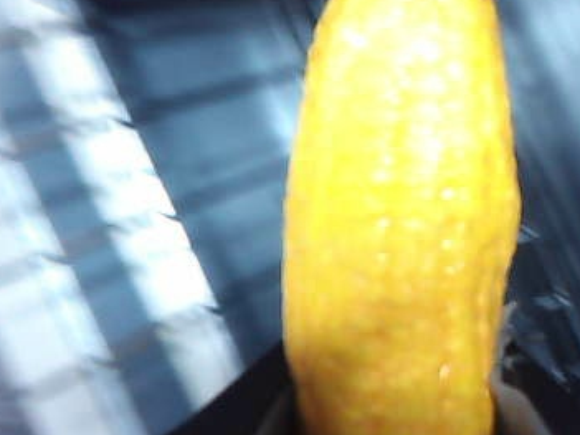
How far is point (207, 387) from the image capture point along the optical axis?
216 millimetres

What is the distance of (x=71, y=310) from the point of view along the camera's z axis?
22.1 cm

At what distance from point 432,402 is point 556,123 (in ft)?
0.851

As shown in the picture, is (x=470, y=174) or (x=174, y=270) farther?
(x=174, y=270)

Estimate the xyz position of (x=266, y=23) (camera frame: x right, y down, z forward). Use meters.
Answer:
(-0.008, -0.066, 0.257)

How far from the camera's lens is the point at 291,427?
11.0cm

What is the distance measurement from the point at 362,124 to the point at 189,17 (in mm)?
157

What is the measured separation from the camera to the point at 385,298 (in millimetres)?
97

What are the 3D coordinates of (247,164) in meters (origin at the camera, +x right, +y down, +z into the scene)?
(-0.013, -0.017, 0.241)

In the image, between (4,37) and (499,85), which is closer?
(499,85)

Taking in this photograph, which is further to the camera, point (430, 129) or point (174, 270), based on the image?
point (174, 270)

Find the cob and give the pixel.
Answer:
[402, 265]

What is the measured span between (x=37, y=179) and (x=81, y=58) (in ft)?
0.119

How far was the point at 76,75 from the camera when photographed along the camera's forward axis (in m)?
0.219

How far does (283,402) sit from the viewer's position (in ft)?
0.348

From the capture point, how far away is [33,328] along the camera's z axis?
0.709 ft

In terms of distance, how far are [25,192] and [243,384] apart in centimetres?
13.3

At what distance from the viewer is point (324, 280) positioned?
0.101m
